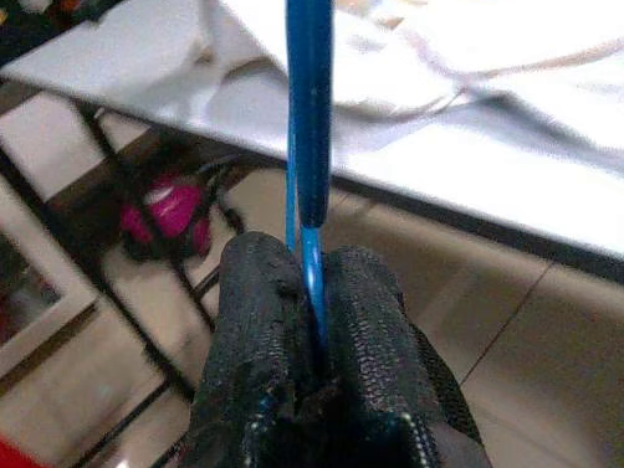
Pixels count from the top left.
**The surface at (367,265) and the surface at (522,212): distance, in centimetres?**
Roughly 15.3 cm in a straight line.

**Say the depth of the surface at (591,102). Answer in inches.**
It's about 9.0 in away.

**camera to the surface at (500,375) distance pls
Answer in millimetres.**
Its depth is about 872 mm.

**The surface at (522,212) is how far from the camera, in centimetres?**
Somewhere near 21.2 cm.

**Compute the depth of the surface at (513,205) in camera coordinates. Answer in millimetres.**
Its depth is about 216 mm.

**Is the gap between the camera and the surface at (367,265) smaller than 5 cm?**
Nope.

